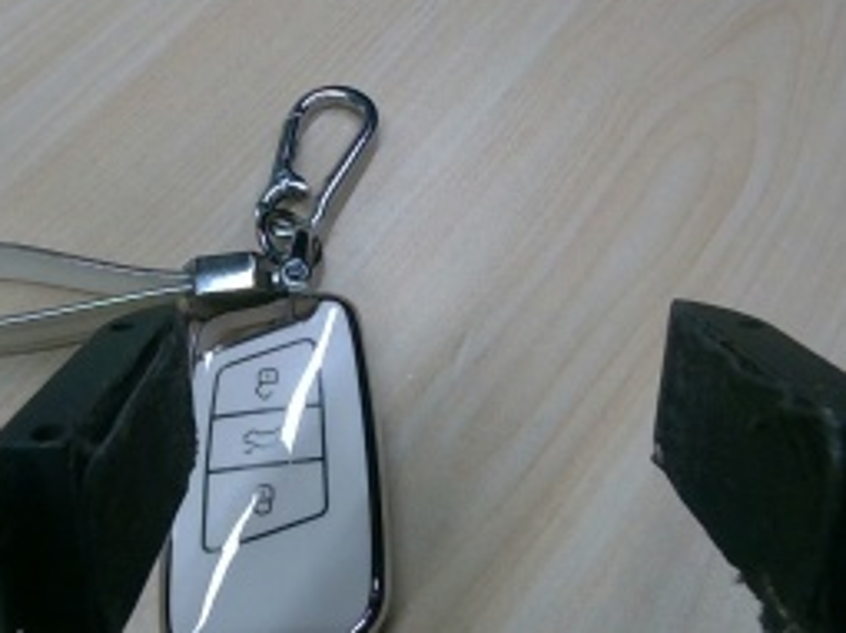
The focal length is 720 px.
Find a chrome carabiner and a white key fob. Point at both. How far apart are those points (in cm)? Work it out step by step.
Chrome carabiner: at (290, 233), depth: about 15.8 cm
White key fob: at (277, 551), depth: about 12.4 cm
Gap in the image plane: about 5.8 cm
Depth gap = 15.8 - 12.4 = 3.4 cm
Straight-line distance = sqrt(gap in the image plane^2 + depth gap^2) = sqrt(5.8^2 + 3.4^2) = 6.7 cm
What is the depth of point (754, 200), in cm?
17.0
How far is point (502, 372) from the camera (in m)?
0.15
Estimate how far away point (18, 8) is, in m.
0.20
